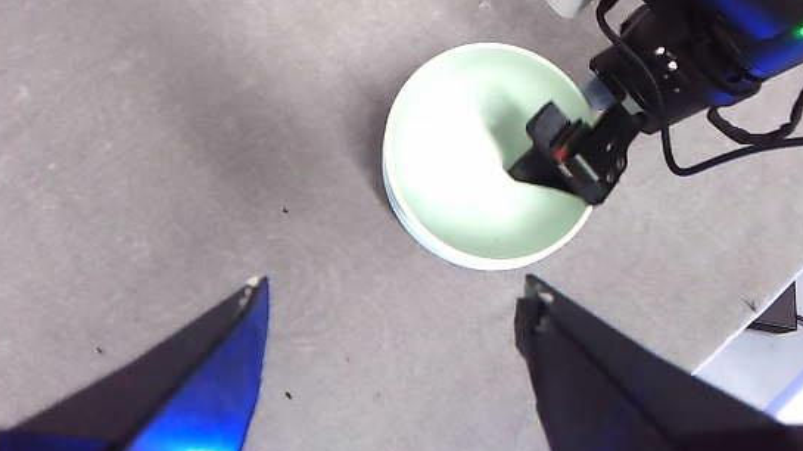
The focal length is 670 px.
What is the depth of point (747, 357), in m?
1.244
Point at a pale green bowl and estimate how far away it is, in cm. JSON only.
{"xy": [454, 133], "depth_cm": 46.7}
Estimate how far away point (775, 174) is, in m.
0.504
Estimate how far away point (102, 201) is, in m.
0.466
